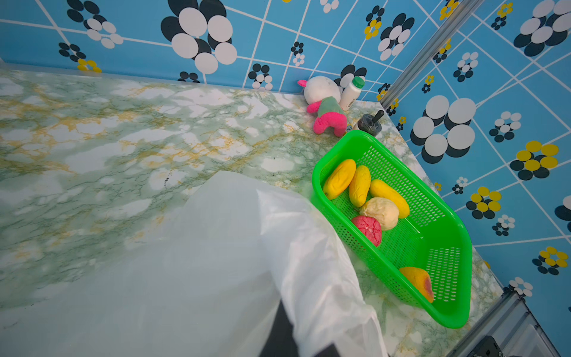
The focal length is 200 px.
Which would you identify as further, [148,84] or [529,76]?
[529,76]

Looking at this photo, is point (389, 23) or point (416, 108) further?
point (416, 108)

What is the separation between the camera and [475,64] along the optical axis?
0.623 m

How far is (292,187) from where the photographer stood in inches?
18.36

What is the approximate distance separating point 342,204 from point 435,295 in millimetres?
249

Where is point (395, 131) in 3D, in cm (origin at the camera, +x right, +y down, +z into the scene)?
(37.3, -12.2, 77.2)

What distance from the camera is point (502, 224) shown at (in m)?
0.591

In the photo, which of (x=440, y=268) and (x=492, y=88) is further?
(x=492, y=88)

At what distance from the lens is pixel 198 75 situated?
0.529 metres

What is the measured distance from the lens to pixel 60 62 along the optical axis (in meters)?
0.413

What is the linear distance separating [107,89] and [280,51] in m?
0.403

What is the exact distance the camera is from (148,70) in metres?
0.480

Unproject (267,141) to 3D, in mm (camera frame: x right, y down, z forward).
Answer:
(-76, -57, 507)

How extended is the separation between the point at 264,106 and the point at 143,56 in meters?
0.291

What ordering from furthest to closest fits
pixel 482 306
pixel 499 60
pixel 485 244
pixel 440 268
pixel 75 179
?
pixel 485 244, pixel 499 60, pixel 482 306, pixel 440 268, pixel 75 179

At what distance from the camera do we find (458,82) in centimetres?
66.2

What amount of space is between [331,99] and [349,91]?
0.102 meters

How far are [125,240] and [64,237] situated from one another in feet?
0.229

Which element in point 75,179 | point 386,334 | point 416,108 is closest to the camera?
point 75,179

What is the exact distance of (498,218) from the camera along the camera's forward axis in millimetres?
597

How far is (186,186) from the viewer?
0.376 meters

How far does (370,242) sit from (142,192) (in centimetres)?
40.7

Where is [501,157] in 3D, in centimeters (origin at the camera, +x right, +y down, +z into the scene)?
(59.6, -1.9, 58.6)
